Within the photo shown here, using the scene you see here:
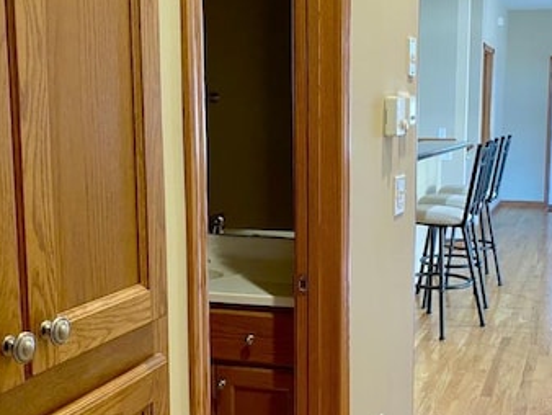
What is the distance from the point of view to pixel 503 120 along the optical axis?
10268 mm

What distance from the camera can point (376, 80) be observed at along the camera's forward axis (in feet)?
6.62

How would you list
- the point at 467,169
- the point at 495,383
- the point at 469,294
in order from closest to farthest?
the point at 495,383 < the point at 469,294 < the point at 467,169

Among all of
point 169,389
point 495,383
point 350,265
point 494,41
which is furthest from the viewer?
point 494,41

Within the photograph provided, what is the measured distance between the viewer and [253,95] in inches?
95.4

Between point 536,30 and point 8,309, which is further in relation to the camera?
point 536,30

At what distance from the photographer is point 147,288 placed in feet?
3.50

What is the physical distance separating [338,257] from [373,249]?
29 cm

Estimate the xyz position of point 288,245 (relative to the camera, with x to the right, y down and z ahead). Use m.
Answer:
(0.04, 0.12, 2.45)

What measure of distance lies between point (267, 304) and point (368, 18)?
0.76 m

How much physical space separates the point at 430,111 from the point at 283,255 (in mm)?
5329

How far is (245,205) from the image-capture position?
2478 millimetres

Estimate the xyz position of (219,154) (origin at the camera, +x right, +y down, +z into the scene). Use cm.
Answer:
(-17, -16, 248)

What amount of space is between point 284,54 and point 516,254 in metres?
5.15

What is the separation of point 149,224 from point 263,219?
1404mm

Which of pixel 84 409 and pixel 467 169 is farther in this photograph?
pixel 467 169

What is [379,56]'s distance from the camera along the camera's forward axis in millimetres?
2041

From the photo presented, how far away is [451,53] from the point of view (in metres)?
7.32

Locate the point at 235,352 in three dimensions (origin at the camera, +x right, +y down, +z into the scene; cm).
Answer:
(-10, 38, 206)

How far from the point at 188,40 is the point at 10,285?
51 centimetres

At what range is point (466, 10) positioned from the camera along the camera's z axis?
7262 millimetres

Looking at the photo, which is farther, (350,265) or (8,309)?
(350,265)

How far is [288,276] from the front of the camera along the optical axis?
7.31 ft
